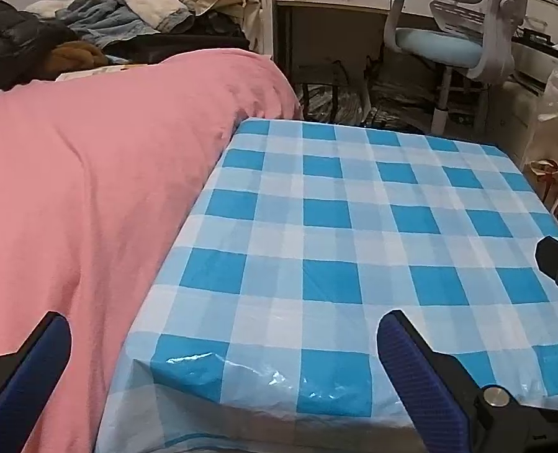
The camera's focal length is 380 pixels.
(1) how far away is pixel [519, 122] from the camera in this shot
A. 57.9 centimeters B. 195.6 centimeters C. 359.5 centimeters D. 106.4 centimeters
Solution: D.
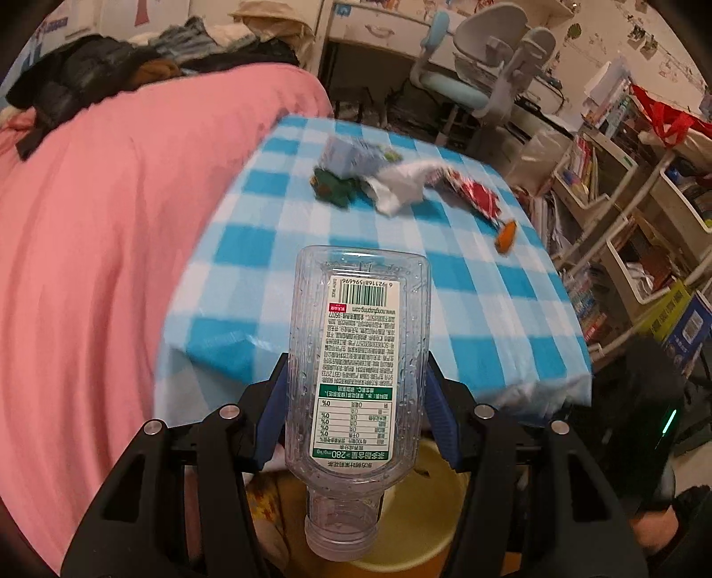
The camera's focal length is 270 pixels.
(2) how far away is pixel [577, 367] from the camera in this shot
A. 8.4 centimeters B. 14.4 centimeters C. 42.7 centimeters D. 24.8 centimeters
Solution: D.
